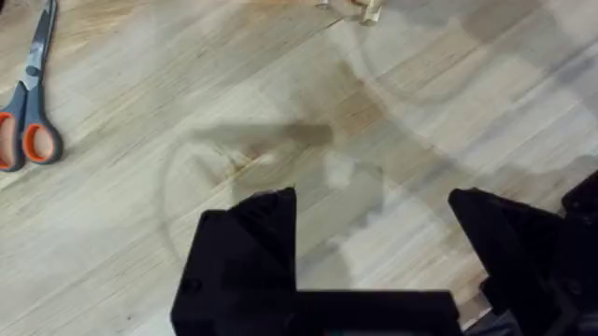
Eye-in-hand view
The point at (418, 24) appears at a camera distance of 0.457 m.
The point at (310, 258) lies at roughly 0.446 m from the camera.
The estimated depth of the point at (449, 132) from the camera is 0.465 m.
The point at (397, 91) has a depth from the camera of 0.456 m.
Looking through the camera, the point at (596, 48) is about 0.488 m away.
